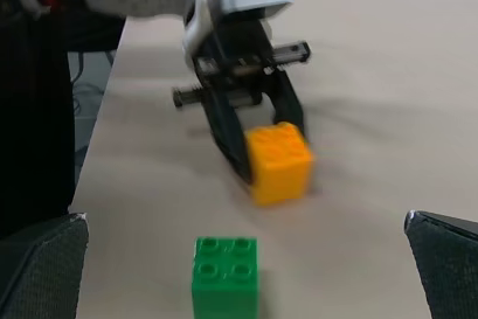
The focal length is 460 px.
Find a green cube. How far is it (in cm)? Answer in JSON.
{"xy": [224, 270], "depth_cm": 20.8}
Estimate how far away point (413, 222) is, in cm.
9.9
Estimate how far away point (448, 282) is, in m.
0.086
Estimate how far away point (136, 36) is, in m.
0.495
